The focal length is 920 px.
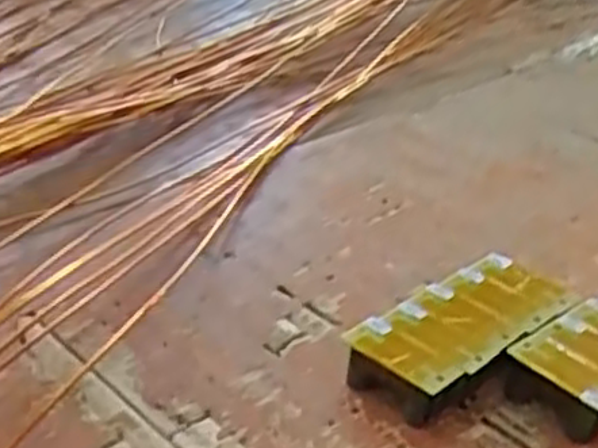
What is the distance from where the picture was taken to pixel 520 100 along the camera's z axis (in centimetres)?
104.3

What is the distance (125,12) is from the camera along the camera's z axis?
1.20m

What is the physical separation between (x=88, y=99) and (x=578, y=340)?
0.55 metres

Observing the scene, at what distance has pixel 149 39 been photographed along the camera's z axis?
1.13 meters

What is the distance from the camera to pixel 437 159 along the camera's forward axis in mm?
903

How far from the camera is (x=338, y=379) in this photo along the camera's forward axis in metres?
0.59

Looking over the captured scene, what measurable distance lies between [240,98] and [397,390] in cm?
47.2

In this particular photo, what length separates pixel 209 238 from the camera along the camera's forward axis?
71.5cm

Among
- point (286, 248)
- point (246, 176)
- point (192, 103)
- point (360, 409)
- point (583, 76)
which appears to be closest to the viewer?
point (360, 409)

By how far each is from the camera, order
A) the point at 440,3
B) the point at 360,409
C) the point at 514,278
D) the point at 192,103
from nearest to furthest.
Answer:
the point at 360,409 < the point at 514,278 < the point at 192,103 < the point at 440,3

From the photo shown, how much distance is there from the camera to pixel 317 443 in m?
0.55

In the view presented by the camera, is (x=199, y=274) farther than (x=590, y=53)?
No

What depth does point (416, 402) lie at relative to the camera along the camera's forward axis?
57.8cm

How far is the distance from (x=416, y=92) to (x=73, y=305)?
1.795ft

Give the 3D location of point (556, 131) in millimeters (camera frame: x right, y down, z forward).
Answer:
(263, -94, 977)

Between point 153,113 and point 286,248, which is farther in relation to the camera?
point 153,113

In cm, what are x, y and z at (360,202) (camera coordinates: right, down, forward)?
(5.3, -1.9, 81.4)

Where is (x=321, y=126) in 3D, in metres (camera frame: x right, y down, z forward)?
(0.022, -0.098, 0.943)

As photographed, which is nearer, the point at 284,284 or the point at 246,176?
the point at 284,284

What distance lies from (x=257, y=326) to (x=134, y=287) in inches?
3.60

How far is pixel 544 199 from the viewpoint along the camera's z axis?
85.0 centimetres

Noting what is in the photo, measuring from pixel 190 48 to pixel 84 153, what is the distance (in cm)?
27.7

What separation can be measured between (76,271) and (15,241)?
0.09m
